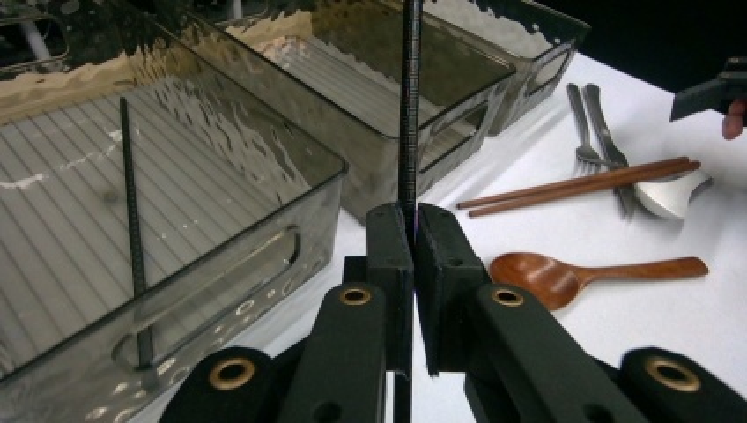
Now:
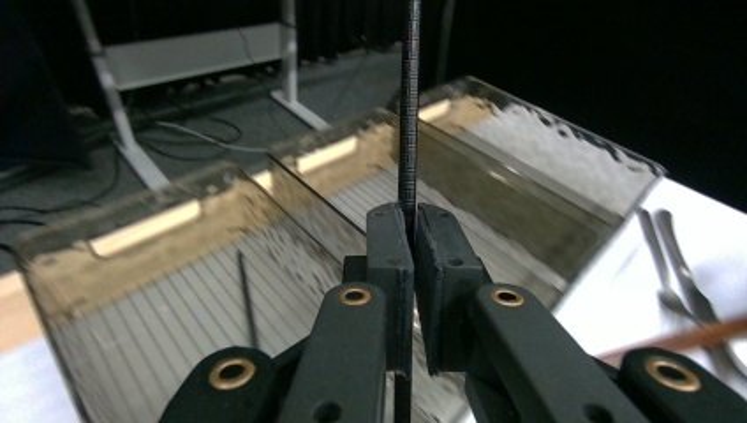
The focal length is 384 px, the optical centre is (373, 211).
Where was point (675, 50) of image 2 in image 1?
out of view
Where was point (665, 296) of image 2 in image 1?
[582, 151]
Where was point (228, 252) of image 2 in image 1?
[109, 100]
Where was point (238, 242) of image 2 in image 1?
[124, 92]
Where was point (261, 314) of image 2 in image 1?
[142, 153]
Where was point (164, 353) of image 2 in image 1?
[18, 184]
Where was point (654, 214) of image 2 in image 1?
[583, 88]
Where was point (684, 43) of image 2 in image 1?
out of view
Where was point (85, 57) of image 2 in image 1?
out of view
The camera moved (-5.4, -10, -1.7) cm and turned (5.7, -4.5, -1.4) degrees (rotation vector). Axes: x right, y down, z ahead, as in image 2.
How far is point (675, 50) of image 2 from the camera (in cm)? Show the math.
In image 1: out of view, so can't triangulate
Depth by eye ≈ 73.8 cm
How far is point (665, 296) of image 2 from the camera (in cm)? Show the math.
In image 1: (582, 151)
Lens distortion: small
Without the rotation = (582, 151) rotated by (-5.7, 4.5, 1.4) degrees = (622, 193)
Disparity in y = 193 - 296 = -103 px
Pixels from centre = 193 - 211 = -18 px
Depth = (focal length * move down - pixels from centre * move ahead) / disparity = (384 * (-10) - (-18) * (-1.7)) / (-103) = (-3840 - 30.6) / (-103) = -3870.6 / (-103) = 37.6 cm
